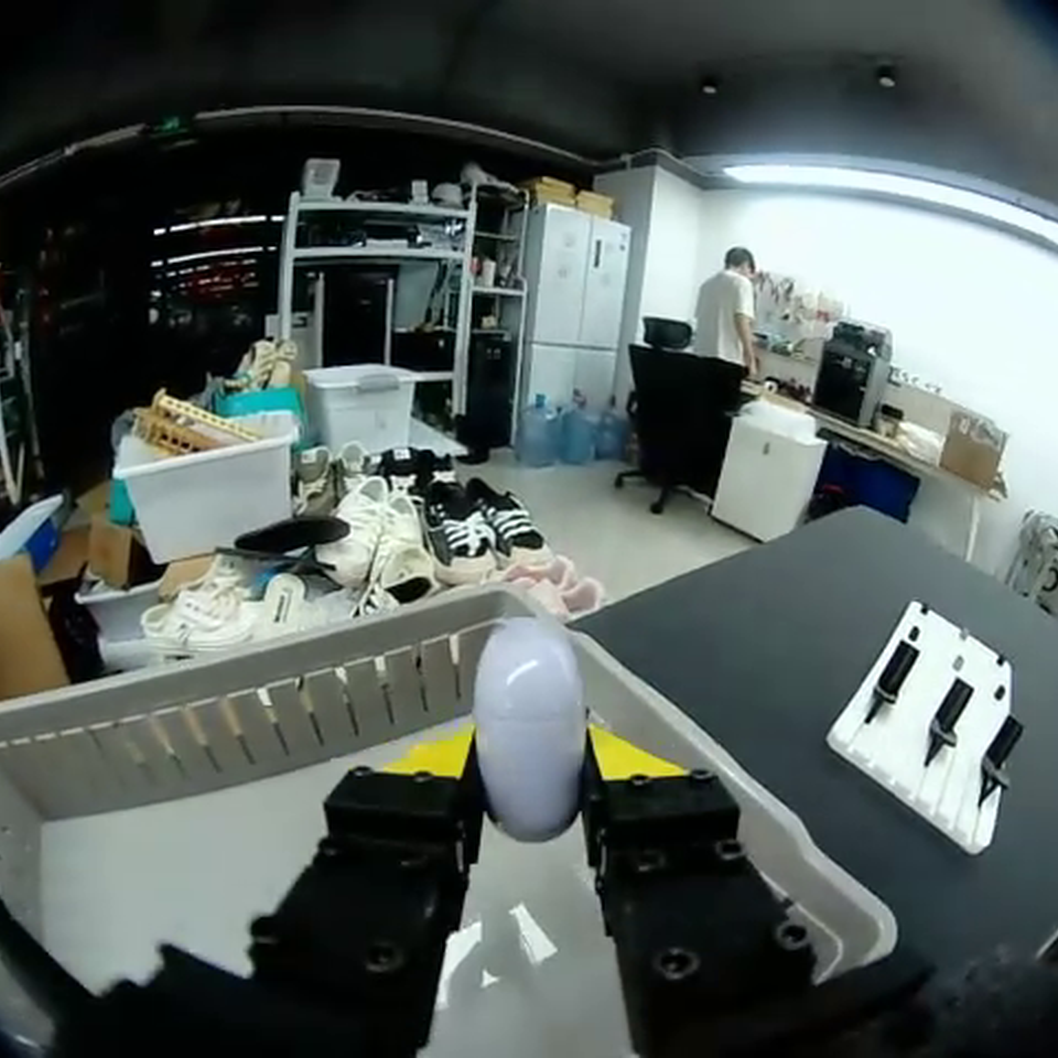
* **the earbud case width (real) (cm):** 2.5
